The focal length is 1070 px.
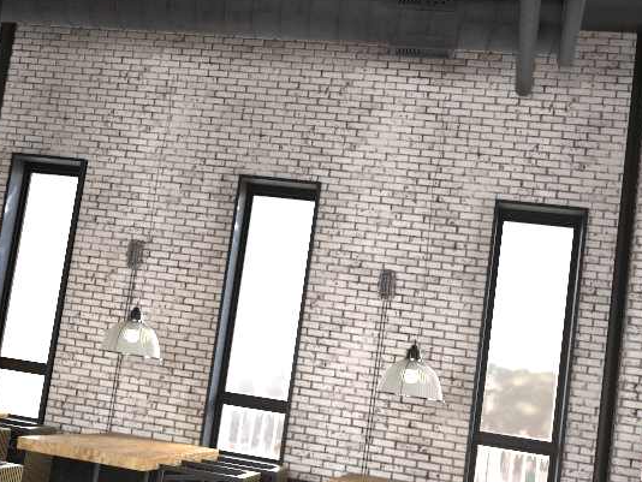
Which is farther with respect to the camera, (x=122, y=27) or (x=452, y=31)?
(x=122, y=27)

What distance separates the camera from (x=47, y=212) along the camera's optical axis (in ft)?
35.7

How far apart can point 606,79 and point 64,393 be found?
19.2 feet

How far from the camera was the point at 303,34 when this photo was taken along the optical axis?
8865mm

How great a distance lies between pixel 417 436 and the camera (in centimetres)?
966

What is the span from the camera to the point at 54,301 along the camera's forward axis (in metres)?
10.7

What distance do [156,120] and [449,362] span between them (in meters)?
3.68

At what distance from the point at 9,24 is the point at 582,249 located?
616 cm

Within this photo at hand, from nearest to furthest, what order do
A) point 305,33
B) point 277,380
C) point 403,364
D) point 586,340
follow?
point 403,364 → point 305,33 → point 586,340 → point 277,380

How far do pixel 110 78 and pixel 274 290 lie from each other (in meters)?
2.74

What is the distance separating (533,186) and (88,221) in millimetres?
4276

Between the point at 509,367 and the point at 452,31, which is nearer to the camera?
the point at 452,31

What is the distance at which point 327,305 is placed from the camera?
9.96 metres

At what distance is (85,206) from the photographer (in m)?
10.5

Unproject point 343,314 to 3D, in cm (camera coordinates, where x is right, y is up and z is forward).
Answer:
(20, -68, 994)

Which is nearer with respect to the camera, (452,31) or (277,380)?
(452,31)

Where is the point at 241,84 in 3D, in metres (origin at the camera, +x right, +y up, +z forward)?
(-0.79, 1.54, 10.44)

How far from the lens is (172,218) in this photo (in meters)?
10.3

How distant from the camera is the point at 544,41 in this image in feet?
27.8

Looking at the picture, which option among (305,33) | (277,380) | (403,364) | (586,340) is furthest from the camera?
(277,380)

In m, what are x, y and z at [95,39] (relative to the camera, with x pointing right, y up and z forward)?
(-2.31, 2.08, 10.77)

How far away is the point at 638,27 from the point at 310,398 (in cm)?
443

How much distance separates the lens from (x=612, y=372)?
31.0 ft
